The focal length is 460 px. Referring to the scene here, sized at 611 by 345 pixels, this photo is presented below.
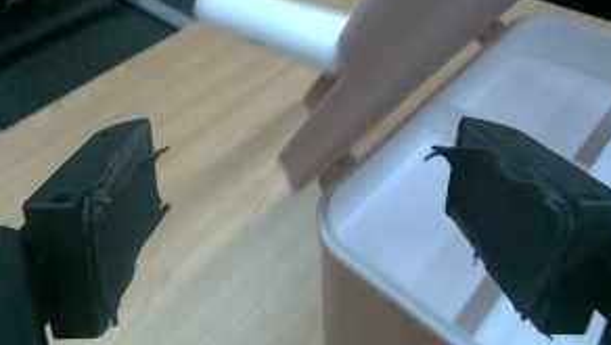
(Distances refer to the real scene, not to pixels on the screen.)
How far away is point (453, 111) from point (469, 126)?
0.534 feet

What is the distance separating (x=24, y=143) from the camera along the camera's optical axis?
40.5 centimetres

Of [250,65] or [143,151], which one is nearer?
[143,151]

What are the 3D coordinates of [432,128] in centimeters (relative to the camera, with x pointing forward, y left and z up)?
(24.8, -6.7, 2.4)

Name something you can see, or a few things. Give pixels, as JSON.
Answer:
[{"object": "tilted lid", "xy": [446, 7]}]

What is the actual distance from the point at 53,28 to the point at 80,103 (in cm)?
161.6

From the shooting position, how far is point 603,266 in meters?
0.07

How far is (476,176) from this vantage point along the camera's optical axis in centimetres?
9.7

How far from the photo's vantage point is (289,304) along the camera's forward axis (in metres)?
0.30

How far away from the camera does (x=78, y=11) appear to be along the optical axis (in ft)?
6.00

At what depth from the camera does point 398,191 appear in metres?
0.23

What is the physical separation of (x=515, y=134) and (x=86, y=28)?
1970 mm

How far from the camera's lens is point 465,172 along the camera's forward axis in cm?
10.1

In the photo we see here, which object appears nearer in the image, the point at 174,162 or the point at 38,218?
the point at 38,218

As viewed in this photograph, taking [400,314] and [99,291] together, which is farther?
[400,314]

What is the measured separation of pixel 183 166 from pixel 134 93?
0.399 feet

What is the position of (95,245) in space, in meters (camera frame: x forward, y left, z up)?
(0.072, 0.034, -0.012)

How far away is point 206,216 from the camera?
0.35m
